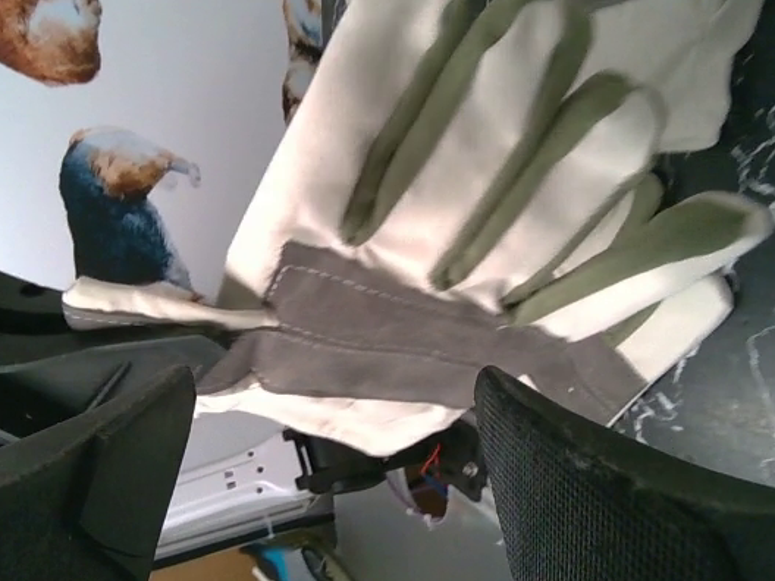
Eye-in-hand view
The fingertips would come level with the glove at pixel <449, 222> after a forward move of 4.9 cm.
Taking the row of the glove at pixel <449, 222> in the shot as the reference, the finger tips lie below it.
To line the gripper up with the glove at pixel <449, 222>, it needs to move 3.4 cm to the right.
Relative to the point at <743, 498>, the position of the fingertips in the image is higher.
